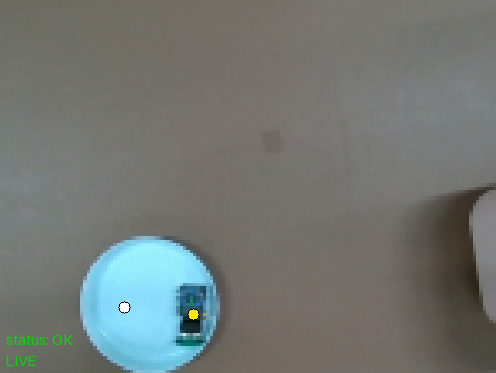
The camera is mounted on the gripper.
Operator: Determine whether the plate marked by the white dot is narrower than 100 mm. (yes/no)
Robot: No
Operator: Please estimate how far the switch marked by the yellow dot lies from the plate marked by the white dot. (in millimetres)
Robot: 106 mm
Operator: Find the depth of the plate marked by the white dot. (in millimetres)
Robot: 597 mm
